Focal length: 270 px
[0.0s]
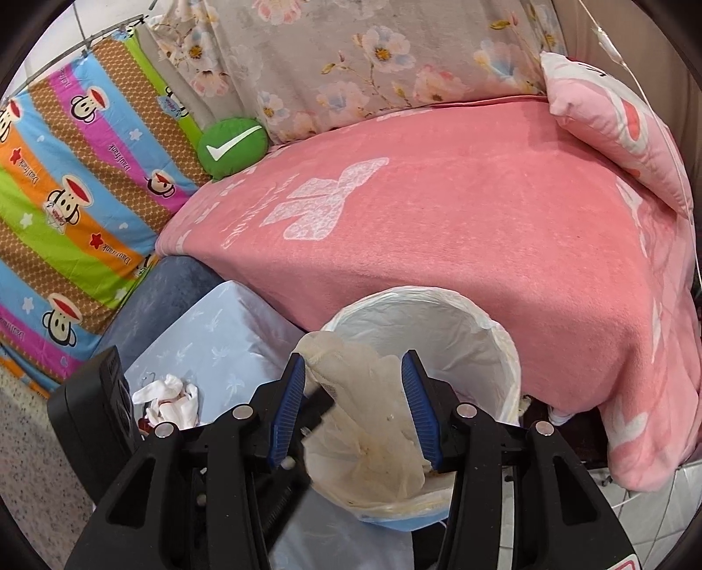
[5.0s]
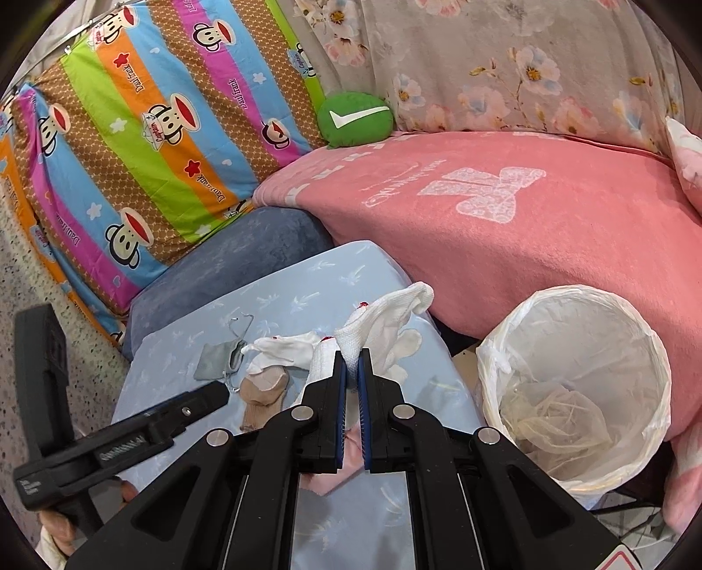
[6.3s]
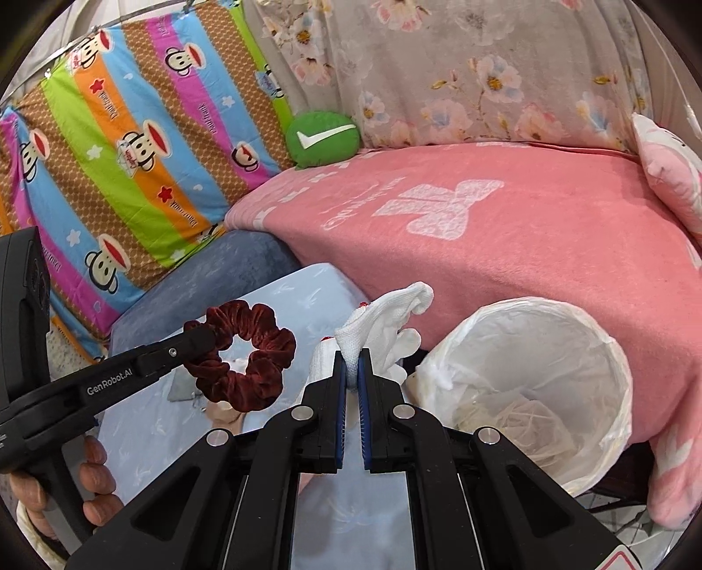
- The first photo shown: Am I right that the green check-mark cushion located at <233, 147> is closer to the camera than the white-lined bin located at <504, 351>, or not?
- nope
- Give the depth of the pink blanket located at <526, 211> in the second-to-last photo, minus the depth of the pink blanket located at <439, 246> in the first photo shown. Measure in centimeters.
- 5.4 cm
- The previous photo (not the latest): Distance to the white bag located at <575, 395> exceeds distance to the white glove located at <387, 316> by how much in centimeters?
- about 14.6 cm
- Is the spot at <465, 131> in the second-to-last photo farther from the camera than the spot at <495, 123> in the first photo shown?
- yep
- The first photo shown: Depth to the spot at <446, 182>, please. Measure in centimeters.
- about 39.0 cm
